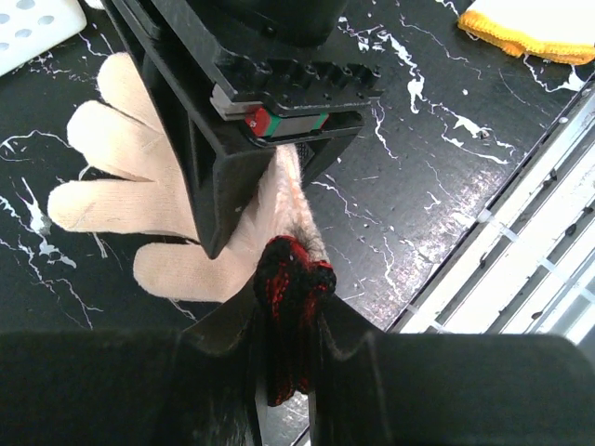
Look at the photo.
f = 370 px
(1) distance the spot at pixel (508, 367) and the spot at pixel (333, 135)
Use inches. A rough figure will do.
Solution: About 5 in, straight-line.
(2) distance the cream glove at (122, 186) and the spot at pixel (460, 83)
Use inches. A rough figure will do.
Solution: About 8 in, straight-line.
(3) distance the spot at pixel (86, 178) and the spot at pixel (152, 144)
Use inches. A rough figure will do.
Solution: About 2 in, straight-line.
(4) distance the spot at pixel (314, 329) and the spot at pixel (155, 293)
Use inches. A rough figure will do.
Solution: About 6 in, straight-line.
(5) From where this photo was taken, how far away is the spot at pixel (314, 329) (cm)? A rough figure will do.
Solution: Estimated at 9 cm.
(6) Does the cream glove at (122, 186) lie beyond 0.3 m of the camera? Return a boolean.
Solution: false
